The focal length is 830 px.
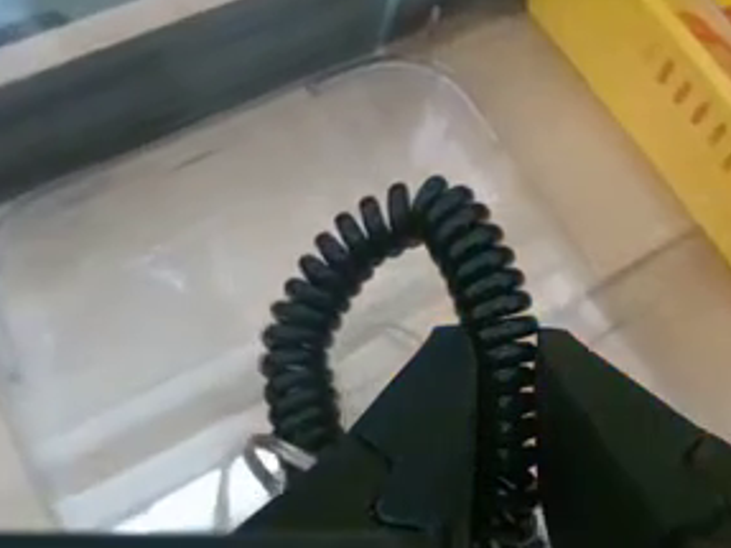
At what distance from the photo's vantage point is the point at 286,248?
0.728 feet

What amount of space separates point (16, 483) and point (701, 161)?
187 mm

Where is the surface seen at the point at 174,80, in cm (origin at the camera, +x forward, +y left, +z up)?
(22.8, 5.2, 5.3)

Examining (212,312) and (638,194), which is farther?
(638,194)

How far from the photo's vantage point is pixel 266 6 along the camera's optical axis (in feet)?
0.744

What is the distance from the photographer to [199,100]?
233 millimetres

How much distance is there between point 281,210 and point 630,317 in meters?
0.100

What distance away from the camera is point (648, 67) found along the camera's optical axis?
215mm

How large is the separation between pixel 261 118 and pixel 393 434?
6.81 inches

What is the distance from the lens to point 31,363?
0.205 m

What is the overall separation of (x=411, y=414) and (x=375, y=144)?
16.4 cm

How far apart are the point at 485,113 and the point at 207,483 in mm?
129

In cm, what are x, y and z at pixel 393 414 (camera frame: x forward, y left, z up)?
(8.0, -0.3, -1.3)

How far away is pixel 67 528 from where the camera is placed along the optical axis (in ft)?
0.633

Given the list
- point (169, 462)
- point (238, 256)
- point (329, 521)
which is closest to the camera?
point (329, 521)

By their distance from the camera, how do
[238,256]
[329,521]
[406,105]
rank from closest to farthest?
[329,521] → [238,256] → [406,105]

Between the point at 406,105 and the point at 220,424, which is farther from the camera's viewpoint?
the point at 406,105

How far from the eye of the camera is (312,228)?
8.85 inches

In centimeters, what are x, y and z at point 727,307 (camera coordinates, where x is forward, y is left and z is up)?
(22.9, -10.3, -1.0)

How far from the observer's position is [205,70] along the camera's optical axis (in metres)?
0.230

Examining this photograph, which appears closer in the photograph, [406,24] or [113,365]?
[113,365]

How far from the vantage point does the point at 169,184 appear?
0.740ft

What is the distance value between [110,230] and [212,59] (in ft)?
0.179
